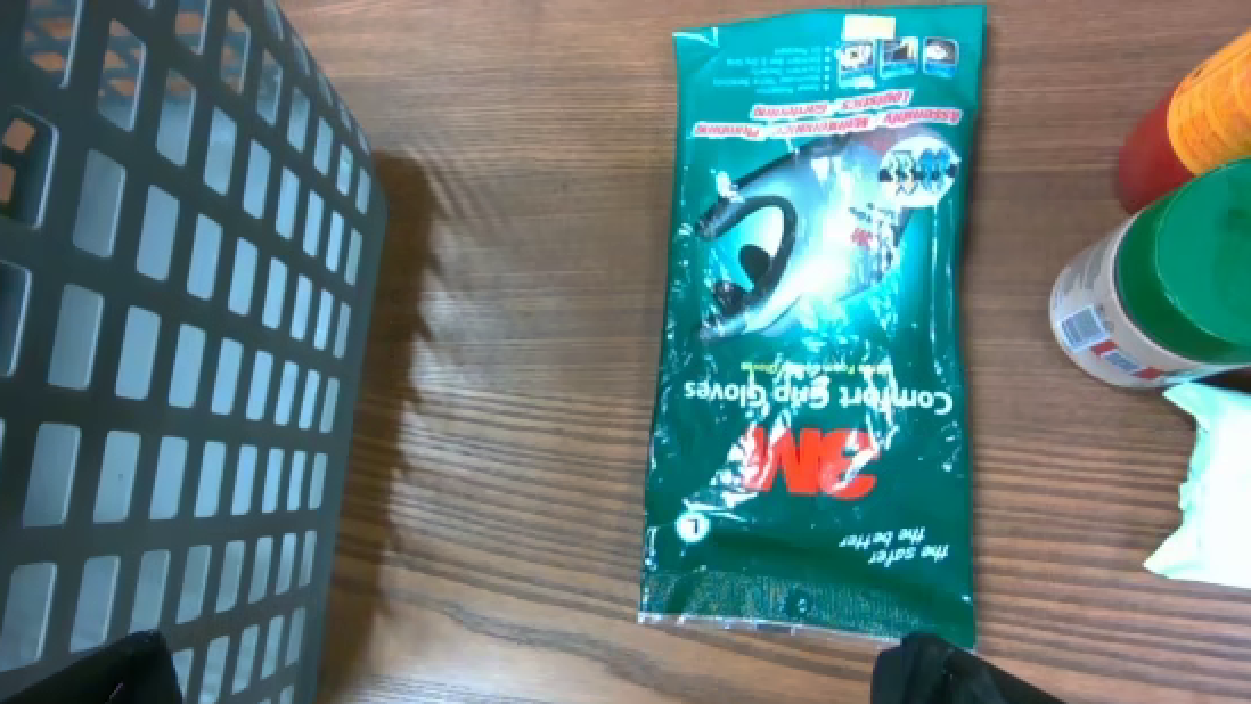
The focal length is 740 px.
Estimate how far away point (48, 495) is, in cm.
18.7
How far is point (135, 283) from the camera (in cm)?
21.1
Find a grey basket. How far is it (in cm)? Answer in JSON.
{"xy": [103, 238], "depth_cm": 19.7}
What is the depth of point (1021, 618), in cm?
31.7
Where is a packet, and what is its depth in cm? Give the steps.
Pixel: (812, 447)
Opposite edges: (665, 322), (955, 326)
Size in pixels = √((955 - 665)² + (326 - 322)²) = 290 px
Physical size ≈ 12.5 cm
Depth = focal length · physical size / size in pixels = 740 · 12.5 / 290 = 31.9 cm
